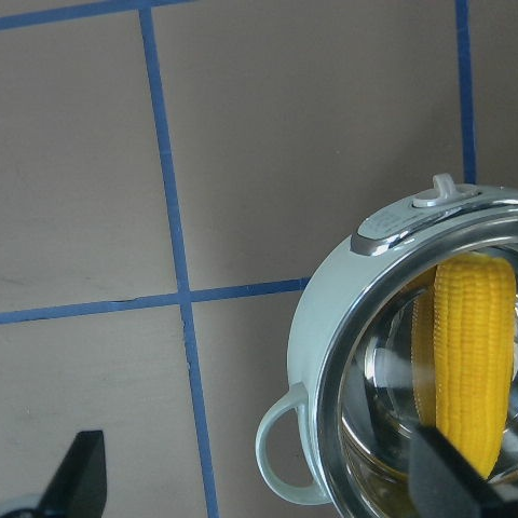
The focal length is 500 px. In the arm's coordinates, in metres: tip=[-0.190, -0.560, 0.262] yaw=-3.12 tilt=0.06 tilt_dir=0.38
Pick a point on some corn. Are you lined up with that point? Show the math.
Corn: pixel (474, 291)
Spot straight below the gripper: (246, 290)
Gap right in the picture: about 0.143 m
Gap up in the picture: about 0.017 m
Picture right, in the arm's axes = (cos(yaw), sin(yaw)) = (cos(-3.12), sin(-3.12)) = (-1.000, -0.022)
Picture up, in the arm's axes = (-sin(yaw), cos(yaw)) = (0.022, -1.000)
Move = gap right * picture right + gap up * picture up = 0.143 * (-1.000, -0.022) + 0.017 * (0.022, -1.000) = (-0.143, -0.020) m
New position = tip + move = (-0.190, -0.560) + (-0.143, -0.020) = (-0.333, -0.580) m
Length of the move = sqrt((-0.143)^2 + (-0.020)^2) = 0.144 m
Lined up (within 0.02 m)? 0.144 >= 0.02, so no
